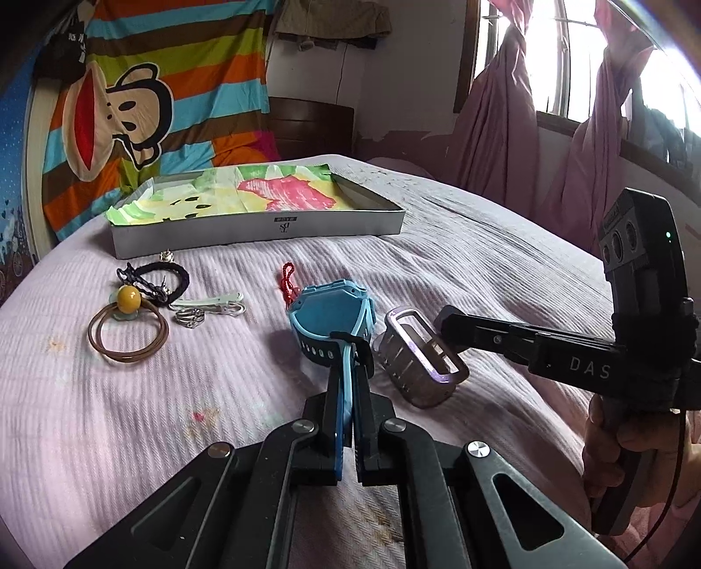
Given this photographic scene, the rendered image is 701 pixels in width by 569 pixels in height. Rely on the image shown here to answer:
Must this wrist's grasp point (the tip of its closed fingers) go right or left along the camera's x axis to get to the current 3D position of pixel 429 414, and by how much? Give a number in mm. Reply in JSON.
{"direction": "right", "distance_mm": 46}

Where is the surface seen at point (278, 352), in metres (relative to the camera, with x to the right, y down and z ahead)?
(-0.038, 0.027, 0.149)

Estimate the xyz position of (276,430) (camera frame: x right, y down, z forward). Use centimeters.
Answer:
(-2.2, 3.9, 7.5)

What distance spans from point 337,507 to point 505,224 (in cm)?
43.1

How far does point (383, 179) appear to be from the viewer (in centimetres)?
51.7

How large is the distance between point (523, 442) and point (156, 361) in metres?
0.208

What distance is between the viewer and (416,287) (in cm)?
23.1

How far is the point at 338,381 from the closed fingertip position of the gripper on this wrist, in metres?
0.023

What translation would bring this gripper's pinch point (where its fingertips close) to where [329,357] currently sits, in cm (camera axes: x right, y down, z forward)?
(-0.9, -0.8, 0.7)

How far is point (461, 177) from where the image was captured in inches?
40.64

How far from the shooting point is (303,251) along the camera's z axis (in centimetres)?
24.8

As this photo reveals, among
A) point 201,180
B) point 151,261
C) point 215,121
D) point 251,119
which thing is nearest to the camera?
point 151,261

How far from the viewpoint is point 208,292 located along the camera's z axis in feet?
0.596

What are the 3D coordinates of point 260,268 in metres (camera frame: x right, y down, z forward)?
(-0.071, -0.031, 0.217)

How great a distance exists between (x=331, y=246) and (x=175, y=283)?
14.9 centimetres

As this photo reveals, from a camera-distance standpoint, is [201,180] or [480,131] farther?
[480,131]

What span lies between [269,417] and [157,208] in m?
0.351

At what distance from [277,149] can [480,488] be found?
165.8cm

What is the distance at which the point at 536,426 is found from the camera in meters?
0.125

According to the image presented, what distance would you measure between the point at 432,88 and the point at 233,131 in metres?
1.077

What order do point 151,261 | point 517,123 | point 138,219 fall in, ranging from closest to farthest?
point 151,261 < point 138,219 < point 517,123

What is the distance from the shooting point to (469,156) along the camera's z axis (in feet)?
3.119

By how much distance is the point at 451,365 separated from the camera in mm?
140

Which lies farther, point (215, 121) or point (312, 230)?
point (215, 121)

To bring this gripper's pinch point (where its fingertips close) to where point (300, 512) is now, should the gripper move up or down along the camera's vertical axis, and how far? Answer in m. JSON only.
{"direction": "down", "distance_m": 0.039}

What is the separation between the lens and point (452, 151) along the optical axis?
1035 millimetres

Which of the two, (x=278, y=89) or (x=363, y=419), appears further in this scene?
(x=278, y=89)
